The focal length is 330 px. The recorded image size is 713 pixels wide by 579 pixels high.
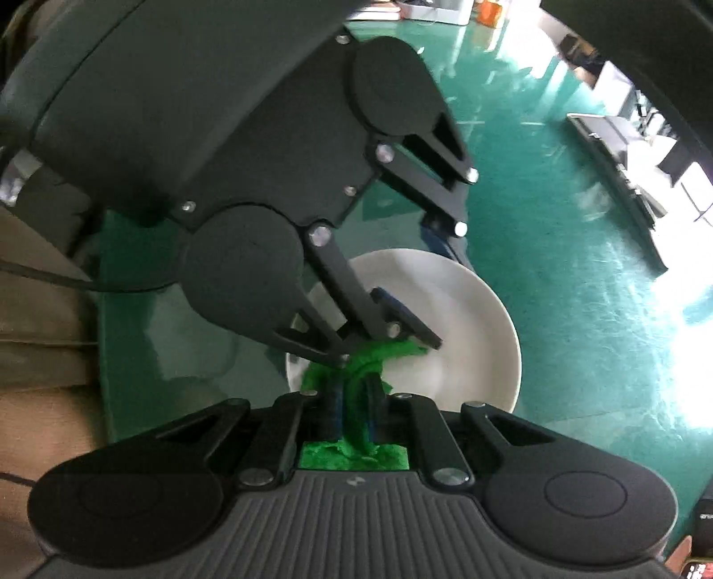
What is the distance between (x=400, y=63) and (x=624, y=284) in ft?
0.952

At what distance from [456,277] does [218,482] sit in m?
0.154

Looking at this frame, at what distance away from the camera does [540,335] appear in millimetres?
227

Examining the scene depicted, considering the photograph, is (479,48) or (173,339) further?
(479,48)

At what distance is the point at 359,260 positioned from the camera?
0.590ft

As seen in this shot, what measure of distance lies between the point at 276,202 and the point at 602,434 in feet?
0.931

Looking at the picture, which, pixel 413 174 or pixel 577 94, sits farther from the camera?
pixel 577 94

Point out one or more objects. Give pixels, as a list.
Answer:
- green cloth [356,419]

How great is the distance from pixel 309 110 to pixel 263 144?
0.071 feet

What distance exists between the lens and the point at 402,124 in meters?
0.125

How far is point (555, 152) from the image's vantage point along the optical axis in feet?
0.976

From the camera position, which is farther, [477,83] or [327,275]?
[477,83]

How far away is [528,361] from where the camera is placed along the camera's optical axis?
22.0 centimetres

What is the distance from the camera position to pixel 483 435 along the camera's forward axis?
7.1 cm

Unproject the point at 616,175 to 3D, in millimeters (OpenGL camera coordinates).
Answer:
(299, 150, -275)

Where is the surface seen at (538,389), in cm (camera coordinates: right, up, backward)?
(13.2, -6.3, -21.3)

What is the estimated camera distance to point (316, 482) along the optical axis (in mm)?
55

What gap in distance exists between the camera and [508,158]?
0.939ft
